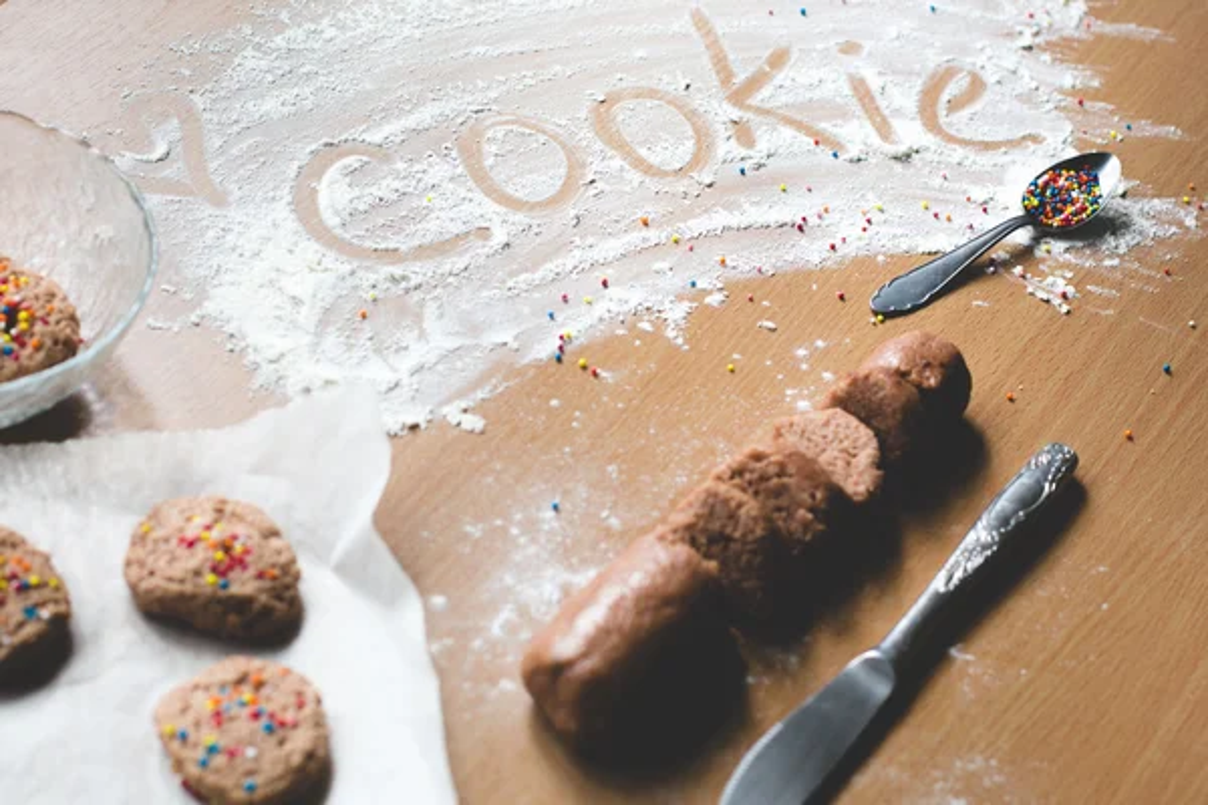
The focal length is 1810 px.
> How wide is the knife handle at (983, 548), so I know how far to open the claw?
0.016 metres
> Confirm or deny: the cookie dough at (635, 651) is wider than 0.1 metres. (Y/N)
N
> For my lab report, what is the width of the sprinkle-topped cookie at (216, 568)?
0.061 metres
> Distance of the sprinkle-topped cookie at (216, 568) from the lens?
0.608 metres
> I need the length of the sliced dough piece at (832, 447).
0.044 metres
> Of the two, the cookie dough at (635, 651) and the metal spoon, which one is farther back?
the metal spoon
